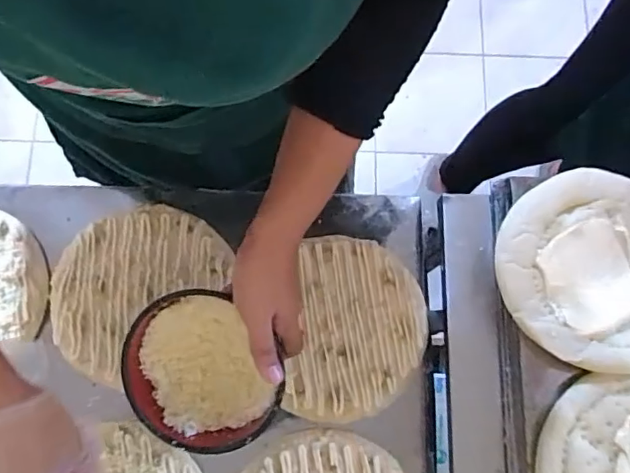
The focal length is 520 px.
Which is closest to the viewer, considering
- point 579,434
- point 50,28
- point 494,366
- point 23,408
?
point 50,28

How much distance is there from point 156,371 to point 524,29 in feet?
5.465

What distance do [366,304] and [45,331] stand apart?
35.2 cm

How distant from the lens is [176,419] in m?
0.471

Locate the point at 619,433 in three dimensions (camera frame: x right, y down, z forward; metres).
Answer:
(0.281, 0.183, 0.479)

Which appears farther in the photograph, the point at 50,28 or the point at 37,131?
the point at 37,131

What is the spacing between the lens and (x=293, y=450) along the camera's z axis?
1.734ft

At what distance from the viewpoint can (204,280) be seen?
581 millimetres

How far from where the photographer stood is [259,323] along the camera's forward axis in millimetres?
414

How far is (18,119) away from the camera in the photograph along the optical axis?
1367 millimetres

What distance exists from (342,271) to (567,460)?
11.06 inches

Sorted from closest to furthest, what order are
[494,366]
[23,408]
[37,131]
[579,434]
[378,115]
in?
[23,408] < [378,115] < [579,434] < [494,366] < [37,131]

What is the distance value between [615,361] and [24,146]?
140.3cm

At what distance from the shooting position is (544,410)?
0.496 m

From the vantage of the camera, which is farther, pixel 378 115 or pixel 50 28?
pixel 378 115

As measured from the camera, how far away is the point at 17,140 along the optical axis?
4.460ft

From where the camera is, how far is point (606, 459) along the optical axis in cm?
47.4

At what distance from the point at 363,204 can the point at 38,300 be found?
38.4cm

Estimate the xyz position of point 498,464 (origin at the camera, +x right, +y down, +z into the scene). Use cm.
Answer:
(18.2, 22.8, 51.2)

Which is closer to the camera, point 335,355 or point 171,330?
point 171,330

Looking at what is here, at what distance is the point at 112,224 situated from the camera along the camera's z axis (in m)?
0.586

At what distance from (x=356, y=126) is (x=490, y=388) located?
307 millimetres

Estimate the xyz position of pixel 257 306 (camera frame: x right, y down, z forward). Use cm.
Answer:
(-4.6, 5.6, 40.9)
